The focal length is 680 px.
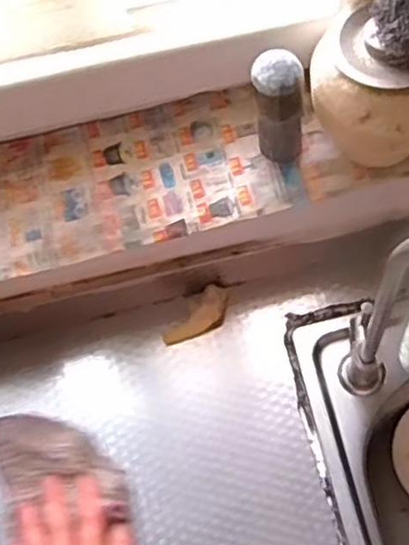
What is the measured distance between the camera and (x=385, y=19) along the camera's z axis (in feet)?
1.408

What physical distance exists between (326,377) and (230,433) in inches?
3.86

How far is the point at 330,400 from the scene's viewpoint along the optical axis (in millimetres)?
584

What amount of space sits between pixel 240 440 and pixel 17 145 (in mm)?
312

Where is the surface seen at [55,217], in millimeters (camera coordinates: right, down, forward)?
(-115, -42, 566)

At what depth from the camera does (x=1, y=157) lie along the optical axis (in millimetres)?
596

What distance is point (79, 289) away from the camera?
0.619m

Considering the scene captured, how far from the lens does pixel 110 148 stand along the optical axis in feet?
1.926

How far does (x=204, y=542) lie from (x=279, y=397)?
13.7 cm

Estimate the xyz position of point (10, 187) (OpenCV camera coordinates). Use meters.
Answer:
(-0.153, -0.067, 0.582)

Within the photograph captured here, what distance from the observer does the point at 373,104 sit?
1.507ft

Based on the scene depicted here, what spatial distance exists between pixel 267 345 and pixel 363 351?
11.4cm

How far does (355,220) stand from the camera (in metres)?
0.596

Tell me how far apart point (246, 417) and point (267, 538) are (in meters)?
0.104

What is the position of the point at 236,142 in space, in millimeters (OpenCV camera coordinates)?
(29, -106, 570)

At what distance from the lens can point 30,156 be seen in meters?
0.594

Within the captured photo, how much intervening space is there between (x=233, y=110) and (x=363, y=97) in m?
0.148

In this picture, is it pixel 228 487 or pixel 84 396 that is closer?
pixel 228 487

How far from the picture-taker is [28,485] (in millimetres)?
587
